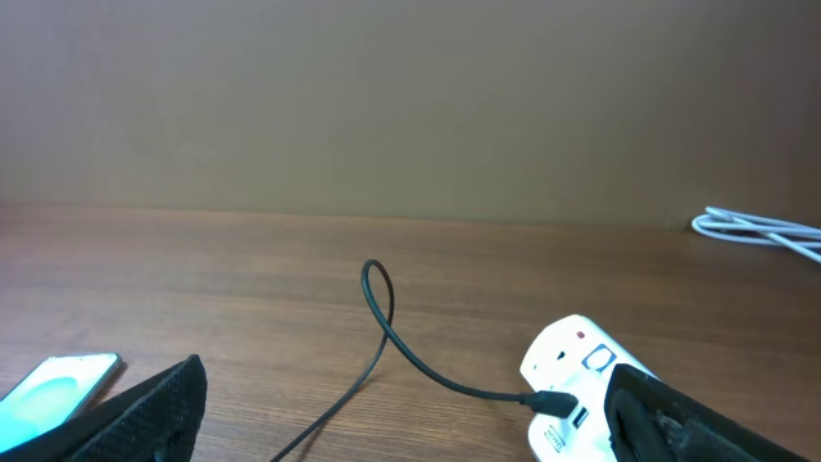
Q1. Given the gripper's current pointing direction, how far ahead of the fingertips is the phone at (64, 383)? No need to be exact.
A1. 0.18 metres

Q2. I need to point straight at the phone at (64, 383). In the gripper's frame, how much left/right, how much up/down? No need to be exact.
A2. 0.28 metres to the left; 0.18 metres down

